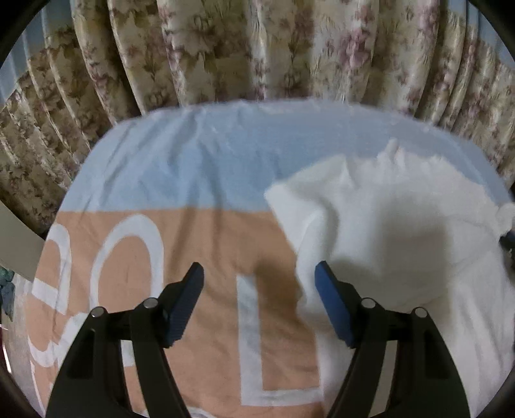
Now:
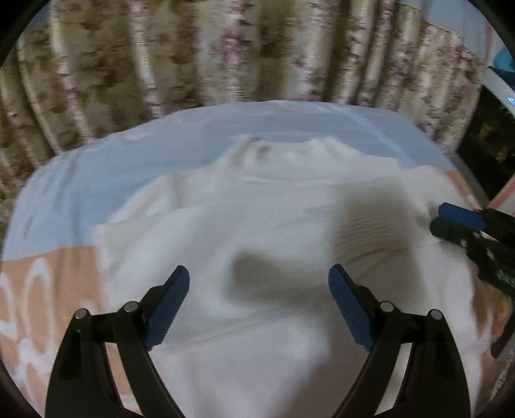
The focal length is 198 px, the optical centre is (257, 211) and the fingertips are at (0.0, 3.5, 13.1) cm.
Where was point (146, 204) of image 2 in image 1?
[325, 178]
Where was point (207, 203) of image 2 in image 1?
[381, 190]
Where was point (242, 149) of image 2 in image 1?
[394, 151]
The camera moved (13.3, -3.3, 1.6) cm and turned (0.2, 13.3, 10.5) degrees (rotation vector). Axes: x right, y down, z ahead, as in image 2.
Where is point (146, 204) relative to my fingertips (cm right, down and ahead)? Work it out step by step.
In image 1: (325, 178)
Lens distortion: too large to triangulate
Depth: about 18.7 cm
Right of the camera: about -11.7 cm
Down from the camera: about -0.8 cm
From the fingertips = (right, down, depth) - fingertips = (-11.7, -0.8, 18.7) - (0.0, 3.5, 13.1) = (-11.7, -4.3, 5.6) cm
Between the fingers? no
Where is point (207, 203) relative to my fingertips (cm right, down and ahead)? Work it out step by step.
In image 1: (381, 190)
Lens distortion: too large to triangulate
Depth: about 19.4 cm
Right of the camera = (x - centre x) * depth / focal length = (207 - 257) * 19.4 / 198 = -4.9 cm
Down from the camera = (y - centre y) * depth / focal length = (203 - 211) * 19.4 / 198 = -0.8 cm
From the fingertips = (right, down, depth) - fingertips = (-4.9, -0.8, 19.4) - (0.0, 3.5, 13.1) = (-4.9, -4.3, 6.3) cm
Between the fingers? no
